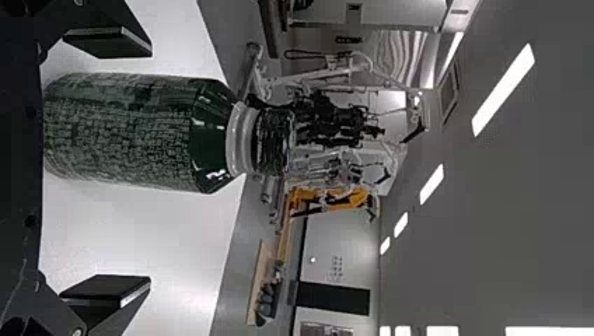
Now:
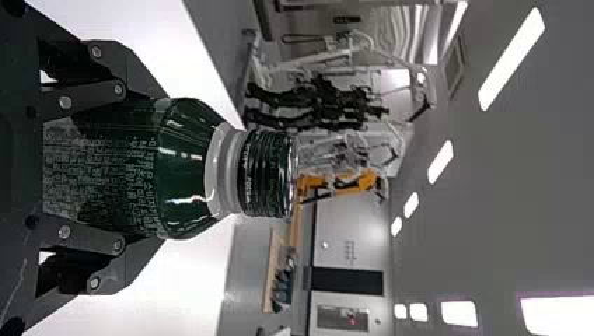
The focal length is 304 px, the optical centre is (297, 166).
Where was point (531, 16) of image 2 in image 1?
[524, 50]
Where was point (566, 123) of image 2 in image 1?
[553, 155]
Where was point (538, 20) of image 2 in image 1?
[529, 54]
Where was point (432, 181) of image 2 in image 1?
[422, 201]
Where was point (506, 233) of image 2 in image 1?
[492, 258]
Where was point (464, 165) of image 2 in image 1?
[455, 188]
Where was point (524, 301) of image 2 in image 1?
[509, 329]
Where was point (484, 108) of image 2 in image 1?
[475, 134]
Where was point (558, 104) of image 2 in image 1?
[546, 136]
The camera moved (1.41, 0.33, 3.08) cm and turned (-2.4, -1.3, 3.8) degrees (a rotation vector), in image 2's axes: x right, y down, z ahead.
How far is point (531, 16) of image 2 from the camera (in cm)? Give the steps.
Same point in image 1: (524, 50)
Lens distortion: small
With the camera's turn undone = (524, 50) rotated by (2.4, 1.3, -3.8) degrees = (530, 17)
Disparity in x = 530 − 531 = -1 px, too small to triangulate
Estimated depth ≈ 295.5 cm
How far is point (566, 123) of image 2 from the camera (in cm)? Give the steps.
Same point in image 1: (553, 155)
Lens distortion: small
With the camera's turn undone = (553, 155) rotated by (2.4, 1.3, -3.8) degrees = (564, 124)
Disparity in x = 564 − 566 = -2 px, too small to triangulate
Estimated depth ≈ 243.7 cm
